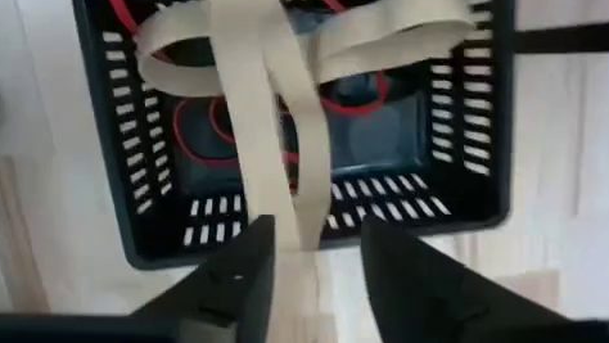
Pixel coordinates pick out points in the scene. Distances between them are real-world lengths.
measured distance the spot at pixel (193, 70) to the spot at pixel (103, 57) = 4.6 cm
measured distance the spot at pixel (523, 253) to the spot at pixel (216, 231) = 17.6 cm
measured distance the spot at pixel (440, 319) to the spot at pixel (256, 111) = 9.1 cm
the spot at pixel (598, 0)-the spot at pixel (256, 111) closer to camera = the spot at pixel (256, 111)
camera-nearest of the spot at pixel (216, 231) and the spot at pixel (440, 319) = the spot at pixel (440, 319)
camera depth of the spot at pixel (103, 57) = 14.5 cm
